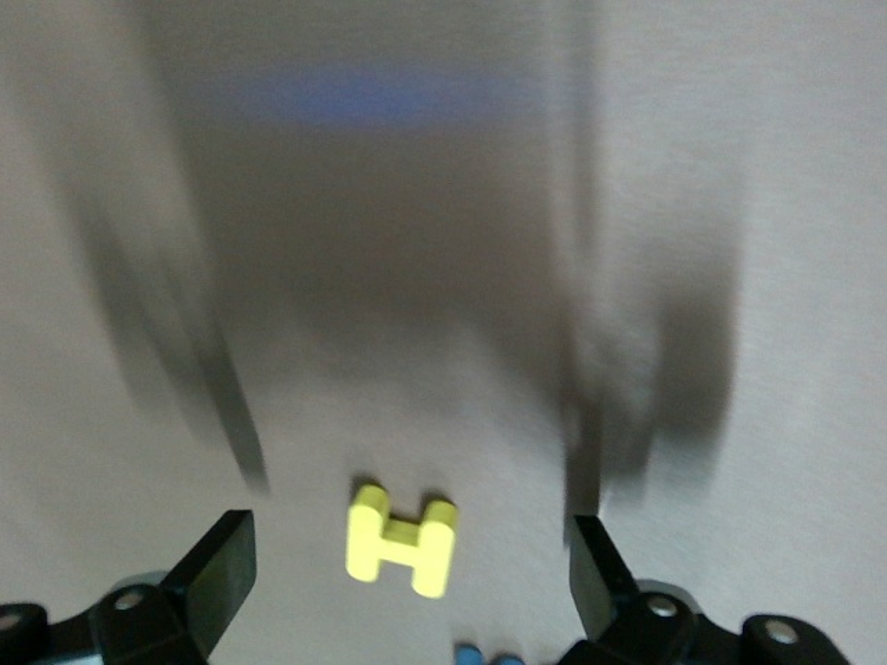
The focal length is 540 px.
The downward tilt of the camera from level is 61°.
